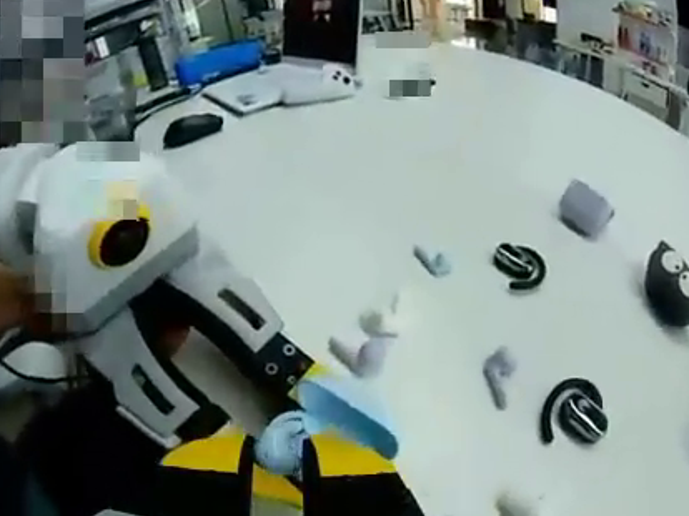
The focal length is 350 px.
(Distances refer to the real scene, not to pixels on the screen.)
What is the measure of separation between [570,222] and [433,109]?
11.92 inches

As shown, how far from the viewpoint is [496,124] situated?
453mm

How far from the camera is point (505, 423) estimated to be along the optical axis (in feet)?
0.509

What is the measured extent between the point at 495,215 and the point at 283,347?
22.4cm

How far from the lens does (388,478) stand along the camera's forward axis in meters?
0.077

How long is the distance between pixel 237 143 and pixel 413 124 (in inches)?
9.56

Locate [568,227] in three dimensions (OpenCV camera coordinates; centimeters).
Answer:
(20.4, -2.9, 27.1)

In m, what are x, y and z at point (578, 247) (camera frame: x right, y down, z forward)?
(0.201, -0.011, 0.251)

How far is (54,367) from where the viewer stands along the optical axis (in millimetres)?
273

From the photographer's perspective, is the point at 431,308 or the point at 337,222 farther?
the point at 337,222

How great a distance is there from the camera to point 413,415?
0.539 feet

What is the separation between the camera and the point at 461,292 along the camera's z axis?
22.5 cm

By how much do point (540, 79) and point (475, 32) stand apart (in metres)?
4.671

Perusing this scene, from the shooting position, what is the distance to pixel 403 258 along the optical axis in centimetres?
25.2

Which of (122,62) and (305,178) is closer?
(305,178)

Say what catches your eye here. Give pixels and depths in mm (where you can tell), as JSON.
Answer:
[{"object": "small pale blue earbud", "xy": [280, 438], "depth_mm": 119}, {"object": "grey case", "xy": [584, 207]}]

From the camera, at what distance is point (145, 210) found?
0.115 meters

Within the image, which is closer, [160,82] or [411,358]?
[411,358]
